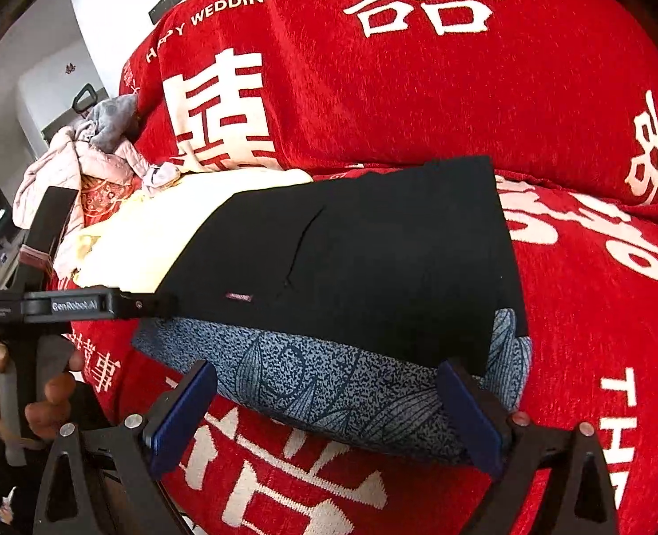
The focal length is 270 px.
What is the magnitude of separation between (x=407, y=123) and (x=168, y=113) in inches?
24.24

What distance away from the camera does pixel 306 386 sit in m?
0.13

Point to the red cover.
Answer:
(598, 294)

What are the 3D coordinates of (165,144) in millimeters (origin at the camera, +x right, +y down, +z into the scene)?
(-453, -352, 614)

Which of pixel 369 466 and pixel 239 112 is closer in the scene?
pixel 369 466

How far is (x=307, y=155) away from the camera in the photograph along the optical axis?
1.608 ft

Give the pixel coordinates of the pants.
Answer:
(376, 259)

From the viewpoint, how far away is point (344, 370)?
127mm

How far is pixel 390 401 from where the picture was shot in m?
0.11

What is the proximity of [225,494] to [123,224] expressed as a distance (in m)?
0.62

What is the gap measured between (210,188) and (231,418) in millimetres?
492

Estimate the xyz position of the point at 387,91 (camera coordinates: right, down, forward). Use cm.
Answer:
(8.7, -26.3, 34.1)

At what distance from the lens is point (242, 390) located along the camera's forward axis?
14.1 centimetres

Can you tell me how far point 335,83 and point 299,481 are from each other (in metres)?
0.50

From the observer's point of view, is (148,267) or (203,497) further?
(148,267)

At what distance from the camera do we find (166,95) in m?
0.50

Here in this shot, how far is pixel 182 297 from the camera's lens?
0.660ft

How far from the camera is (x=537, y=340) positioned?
0.490ft

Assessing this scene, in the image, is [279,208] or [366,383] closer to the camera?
[366,383]
